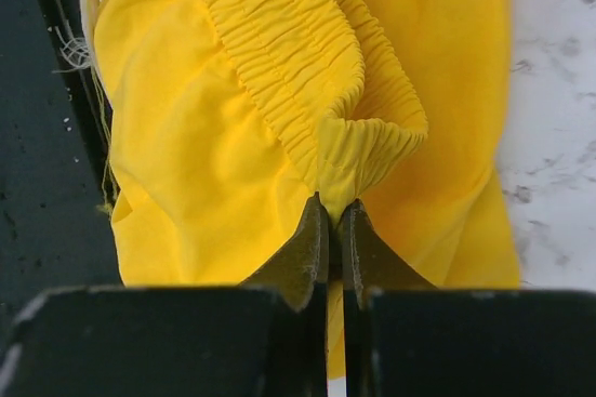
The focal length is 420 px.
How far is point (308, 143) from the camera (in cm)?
16.0
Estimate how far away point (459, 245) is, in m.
0.247
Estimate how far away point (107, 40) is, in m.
0.192
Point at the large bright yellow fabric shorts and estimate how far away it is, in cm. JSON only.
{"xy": [261, 87], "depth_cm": 16.3}
